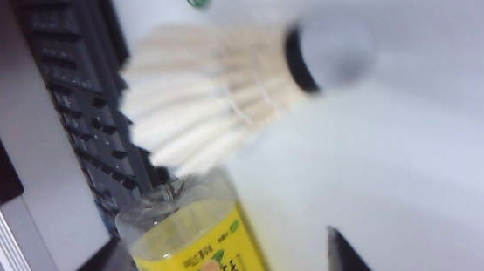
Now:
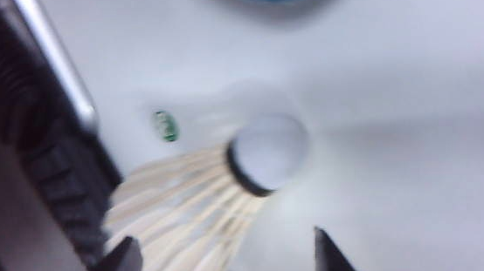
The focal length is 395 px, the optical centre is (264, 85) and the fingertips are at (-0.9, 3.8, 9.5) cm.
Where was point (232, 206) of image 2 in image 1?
[273, 93]
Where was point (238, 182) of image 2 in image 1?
[288, 71]
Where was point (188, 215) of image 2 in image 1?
[223, 89]
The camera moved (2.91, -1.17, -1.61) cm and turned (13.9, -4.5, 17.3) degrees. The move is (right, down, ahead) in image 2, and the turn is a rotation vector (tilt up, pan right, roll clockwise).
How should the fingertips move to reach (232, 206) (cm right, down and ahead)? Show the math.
Match in image 1: (273, 93)
Lens distortion: small
Corrected for the turn = (273, 93) rotated by (-13.9, 4.5, -17.3) degrees = (322, 182)
Disparity in x = 322 - 232 = 90 px
Pixels from centre = 322 - 264 = 58 px
Depth = (focal length × move right - pixels from centre × move ahead) / disparity = (395 × 2.91 - 58 × (-1.61)) / 90 = (1149.45 - (-93.38)) / 90 = 1242.83 / 90 = 13.8 cm
Right of the camera = (x - centre x) × depth / focal length = (232 - 264) × 13.8 / 395 = -1.1 cm
Down from the camera = (y - centre y) × depth / focal length = (206 - 85) × 13.8 / 395 = 4.2 cm
Offset = (right, down, depth) - fingertips = (-1.1, 4.2, 13.8) - (-0.9, 3.8, 9.5) = (-0.2, 0.4, 4.3) cm
Would the fingertips close on that exact spot? no
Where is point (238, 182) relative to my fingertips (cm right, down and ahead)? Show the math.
Match in image 1: (288, 71)
Lens distortion: small
Corrected for the turn = (288, 71) rotated by (-13.9, 4.5, -17.3) degrees = (329, 155)
Disparity in x = 329 - 238 = 91 px
Pixels from centre = 329 - 264 = 65 px
Depth = (focal length × move right - pixels from centre × move ahead) / disparity = (395 × 2.91 - 65 × (-1.61)) / 91 = (1149.45 - (-104.65)) / 91 = 1254.1 / 91 = 13.8 cm
Right of the camera = (x - centre x) × depth / focal length = (238 - 264) × 13.8 / 395 = -0.9 cm
Down from the camera = (y - centre y) × depth / focal length = (182 - 85) × 13.8 / 395 = 3.4 cm
Offset = (right, down, depth) - fingertips = (-0.9, 3.4, 13.8) - (-0.9, 3.8, 9.5) = (0.0, -0.4, 4.3) cm
Would the fingertips close on that exact spot? no
